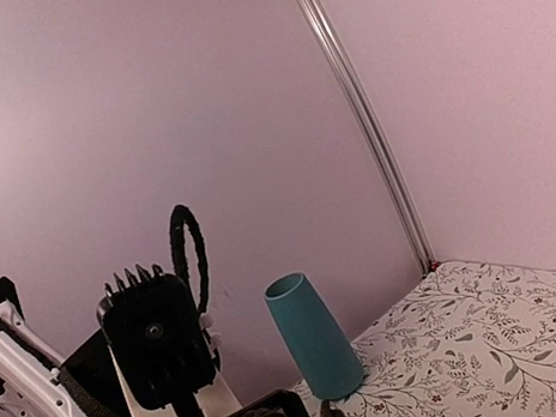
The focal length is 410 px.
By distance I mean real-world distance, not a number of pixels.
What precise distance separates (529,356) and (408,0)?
2.004 ft

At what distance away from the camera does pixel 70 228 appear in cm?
63.2

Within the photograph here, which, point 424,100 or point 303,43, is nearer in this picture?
point 424,100

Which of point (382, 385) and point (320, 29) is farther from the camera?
point (320, 29)

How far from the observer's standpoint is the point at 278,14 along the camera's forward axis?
803mm

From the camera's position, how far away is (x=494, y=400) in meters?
0.449

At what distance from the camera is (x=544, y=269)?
2.100ft

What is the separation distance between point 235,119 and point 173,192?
0.597 feet

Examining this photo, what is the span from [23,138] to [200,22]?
0.397m

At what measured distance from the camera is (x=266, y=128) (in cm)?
78.4

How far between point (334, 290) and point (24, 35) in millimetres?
790

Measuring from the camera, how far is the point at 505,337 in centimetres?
54.9

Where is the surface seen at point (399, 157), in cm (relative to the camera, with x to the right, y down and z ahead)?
(26.4, -11.1, 85.8)

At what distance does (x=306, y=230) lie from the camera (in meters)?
0.811

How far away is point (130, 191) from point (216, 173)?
0.527 ft

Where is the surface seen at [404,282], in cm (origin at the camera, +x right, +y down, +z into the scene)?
(29.4, 17.1, 91.1)

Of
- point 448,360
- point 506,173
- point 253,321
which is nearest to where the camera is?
point 448,360

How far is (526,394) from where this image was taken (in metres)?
0.427

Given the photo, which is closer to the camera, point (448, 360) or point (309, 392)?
point (448, 360)

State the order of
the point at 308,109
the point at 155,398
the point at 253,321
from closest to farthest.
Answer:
the point at 155,398
the point at 253,321
the point at 308,109

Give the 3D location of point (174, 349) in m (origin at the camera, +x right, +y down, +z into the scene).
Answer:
(-0.040, 0.053, 0.146)

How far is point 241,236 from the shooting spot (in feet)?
2.482

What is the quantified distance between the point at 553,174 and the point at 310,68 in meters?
0.522
